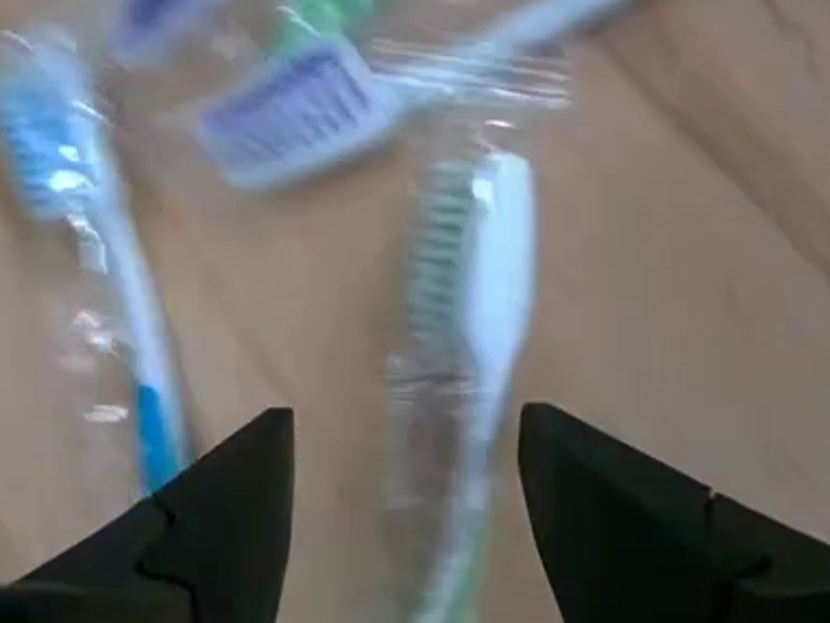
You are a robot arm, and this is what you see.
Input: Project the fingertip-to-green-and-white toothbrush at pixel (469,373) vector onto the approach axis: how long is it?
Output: 11mm
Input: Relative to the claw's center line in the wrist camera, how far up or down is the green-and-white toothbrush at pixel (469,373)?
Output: up: 4mm
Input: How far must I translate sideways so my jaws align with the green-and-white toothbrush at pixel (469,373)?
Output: right: 9mm
